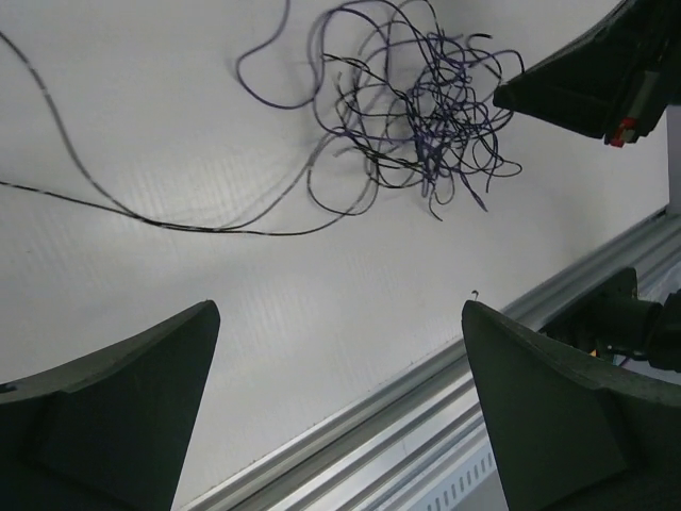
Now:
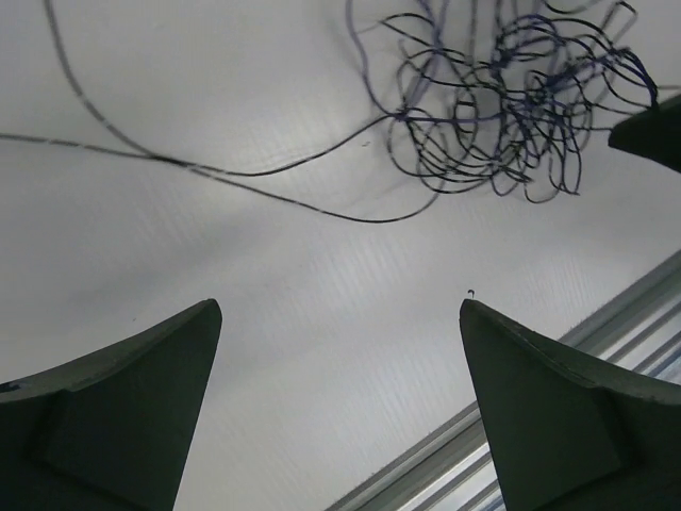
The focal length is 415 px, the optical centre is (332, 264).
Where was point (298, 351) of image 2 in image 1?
hidden
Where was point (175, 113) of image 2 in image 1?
[135, 66]
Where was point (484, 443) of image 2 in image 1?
[365, 442]
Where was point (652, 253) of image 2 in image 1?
[513, 294]
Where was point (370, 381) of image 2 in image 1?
[269, 359]
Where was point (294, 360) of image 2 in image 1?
hidden
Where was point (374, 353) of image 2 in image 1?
[276, 332]
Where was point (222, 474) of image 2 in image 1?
hidden
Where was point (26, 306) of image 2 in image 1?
out of view
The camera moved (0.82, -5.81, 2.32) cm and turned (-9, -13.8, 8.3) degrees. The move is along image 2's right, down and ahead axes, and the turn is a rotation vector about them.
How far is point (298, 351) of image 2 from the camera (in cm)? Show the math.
Same point in image 1: hidden, so can't triangulate
Depth by eye ≈ 25.6 cm
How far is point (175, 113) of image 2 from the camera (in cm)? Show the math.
Same point in image 1: (135, 66)
Lens distortion: small
Without the rotation = (135, 66) rotated by (9, 13.8, -8.3) degrees = (206, 26)
Shift in y = 26 − 113 = -87 px
Pixels from centre = 26 − 264 = -238 px
Depth = (focal length × move down − pixels from centre × move ahead) / shift = (415 × (-5.81) − (-238) × 2.32) / (-87) = (-2411.15 − (-552.16)) / (-87) = -1858.99 / (-87) = 21.4 cm
